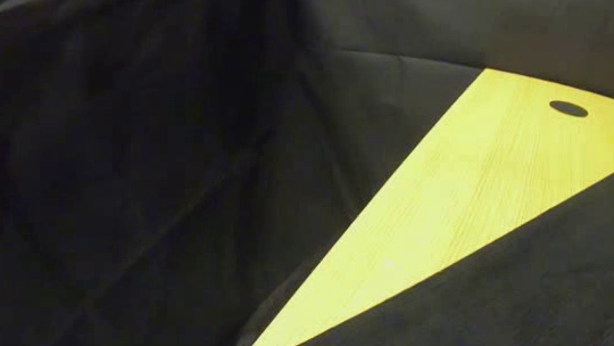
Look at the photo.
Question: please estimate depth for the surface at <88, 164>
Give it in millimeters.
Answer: 397 mm

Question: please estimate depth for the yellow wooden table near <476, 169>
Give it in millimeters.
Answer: 253 mm

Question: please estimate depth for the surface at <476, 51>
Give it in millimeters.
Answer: 541 mm

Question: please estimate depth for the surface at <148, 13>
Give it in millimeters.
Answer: 411 mm

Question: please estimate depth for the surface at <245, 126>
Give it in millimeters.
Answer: 631 mm

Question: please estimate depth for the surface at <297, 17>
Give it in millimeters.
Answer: 680 mm

